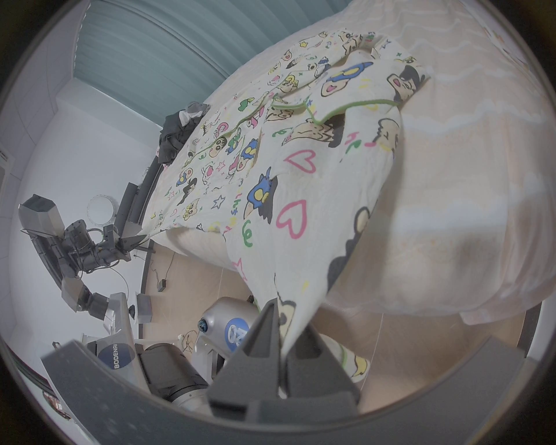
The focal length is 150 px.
Q: Depth reading at point (295, 229)?
A: 10 centimetres
Q: Depth reading at point (378, 280)?
A: 8 centimetres
Q: Depth reading at point (162, 326)?
A: 118 centimetres
Q: Depth reading at point (246, 97)?
A: 29 centimetres
Q: Depth reading at point (228, 118)?
A: 30 centimetres
Q: Depth reading at point (305, 121)?
A: 13 centimetres
Q: Let me check the distance from point (228, 118) to point (246, 97).
A: 7 centimetres
